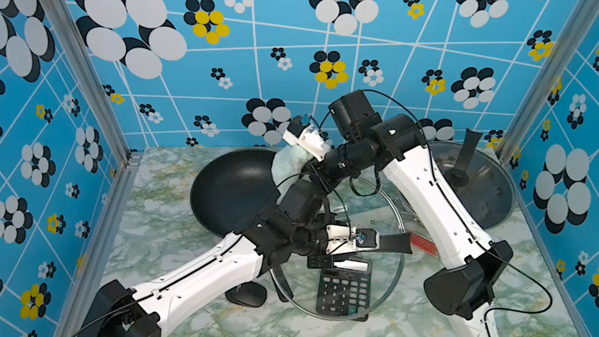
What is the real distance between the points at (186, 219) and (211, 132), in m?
0.291
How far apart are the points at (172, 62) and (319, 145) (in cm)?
52.8
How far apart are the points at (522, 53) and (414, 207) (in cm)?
67.3
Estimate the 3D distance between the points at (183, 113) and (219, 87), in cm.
14.7
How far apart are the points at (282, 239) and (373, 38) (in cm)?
62.7
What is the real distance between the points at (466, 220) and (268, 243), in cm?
28.5
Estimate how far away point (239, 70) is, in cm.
105.8
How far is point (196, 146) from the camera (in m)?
1.248
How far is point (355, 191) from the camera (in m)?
0.729
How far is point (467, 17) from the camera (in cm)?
93.3
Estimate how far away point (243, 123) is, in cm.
119.2
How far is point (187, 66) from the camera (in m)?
1.034
